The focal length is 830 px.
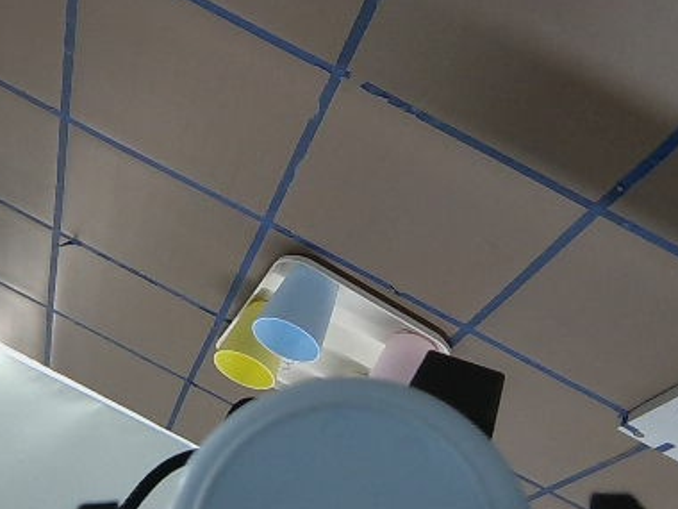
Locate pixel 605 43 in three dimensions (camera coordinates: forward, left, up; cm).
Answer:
(57.0, -18.1, 14.3)

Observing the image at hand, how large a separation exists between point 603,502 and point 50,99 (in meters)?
0.800

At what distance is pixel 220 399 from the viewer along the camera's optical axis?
4.172 feet

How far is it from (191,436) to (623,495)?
1357mm

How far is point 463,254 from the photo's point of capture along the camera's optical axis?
2.620 ft

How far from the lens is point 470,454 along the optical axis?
0.136m

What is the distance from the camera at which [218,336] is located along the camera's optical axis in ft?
3.645

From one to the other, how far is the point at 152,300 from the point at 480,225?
519 mm

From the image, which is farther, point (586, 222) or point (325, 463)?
point (586, 222)

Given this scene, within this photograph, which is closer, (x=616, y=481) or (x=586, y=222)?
(x=586, y=222)

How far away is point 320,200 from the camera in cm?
81.2

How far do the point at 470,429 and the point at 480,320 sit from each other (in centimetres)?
74.2

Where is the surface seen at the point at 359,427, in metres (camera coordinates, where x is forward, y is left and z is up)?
(0.139, -0.003, -0.029)

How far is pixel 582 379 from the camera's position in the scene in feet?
2.900

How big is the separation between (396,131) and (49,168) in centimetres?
45.3

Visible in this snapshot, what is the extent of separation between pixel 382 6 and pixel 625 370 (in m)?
0.456

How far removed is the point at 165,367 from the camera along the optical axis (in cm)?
125.5

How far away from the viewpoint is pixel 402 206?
775 mm

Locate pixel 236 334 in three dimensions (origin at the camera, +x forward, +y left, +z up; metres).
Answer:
(0.958, 0.119, -0.093)

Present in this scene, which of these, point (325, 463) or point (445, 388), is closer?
point (325, 463)

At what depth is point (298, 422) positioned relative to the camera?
0.140 meters

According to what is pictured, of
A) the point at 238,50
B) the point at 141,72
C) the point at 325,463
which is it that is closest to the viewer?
the point at 325,463

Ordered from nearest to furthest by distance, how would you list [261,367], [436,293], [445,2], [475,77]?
1. [445,2]
2. [475,77]
3. [436,293]
4. [261,367]
